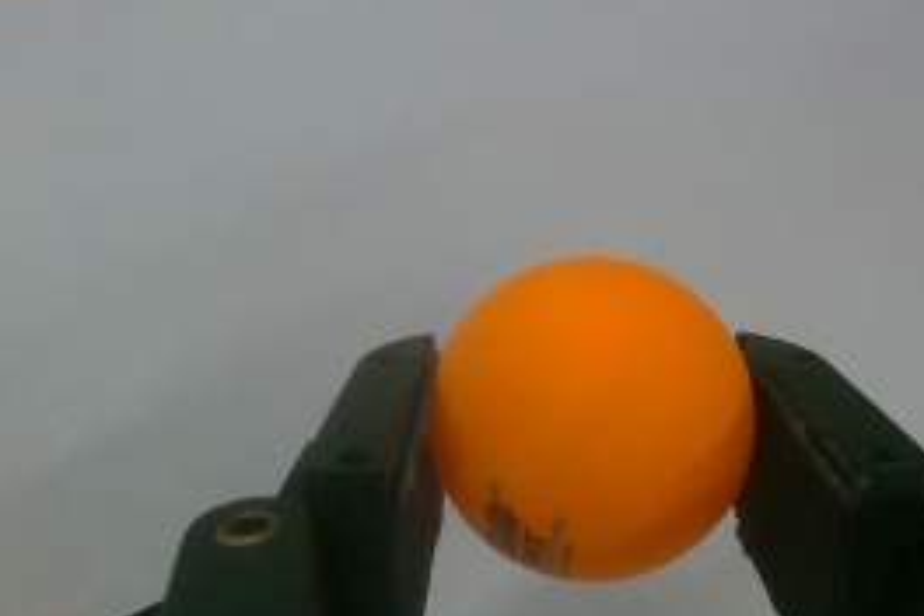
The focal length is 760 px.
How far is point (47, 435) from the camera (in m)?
0.184
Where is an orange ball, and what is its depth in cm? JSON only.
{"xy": [589, 435], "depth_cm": 7.3}
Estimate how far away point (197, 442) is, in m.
0.189
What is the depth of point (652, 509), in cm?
7.8
